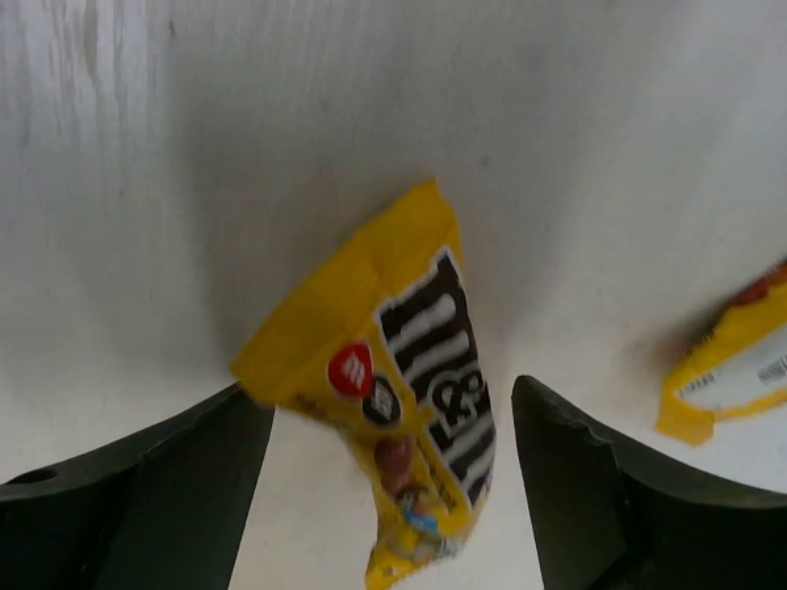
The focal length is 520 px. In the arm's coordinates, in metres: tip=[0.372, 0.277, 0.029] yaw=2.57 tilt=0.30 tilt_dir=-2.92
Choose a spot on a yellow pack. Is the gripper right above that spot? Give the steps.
Yellow pack: pixel (368, 351)
Going straight down, the gripper lands at: (392, 380)
Gap right in the picture ≈ -0.008 m
Gap up in the picture ≈ 0.033 m
Picture right, in the arm's axes = (cos(yaw), sin(yaw)) = (cos(2.57), sin(2.57)) = (-0.841, 0.541)
Picture up, in the arm's axes = (-sin(yaw), cos(yaw)) = (-0.541, -0.841)
Move = gap right · picture right + gap up · picture up = -0.008 · (-0.841, 0.541) + 0.033 · (-0.541, -0.841) = (-0.011, -0.032) m
New position = tip + move = (0.372, 0.277) + (-0.011, -0.032) = (0.361, 0.245) m
Distance to move = √((-0.011)² + (-0.032)²) = 0.034 m
Lined up (within 0.02 m)? 0.034 ≥ 0.02, so no
